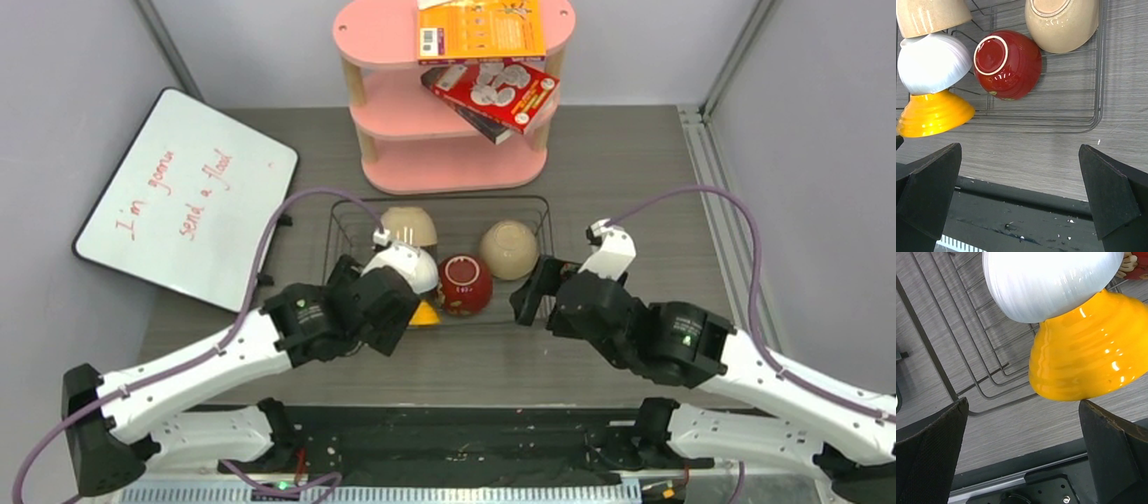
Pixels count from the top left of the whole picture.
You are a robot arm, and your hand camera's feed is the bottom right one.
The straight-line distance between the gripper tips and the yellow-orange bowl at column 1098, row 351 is 6 centimetres.
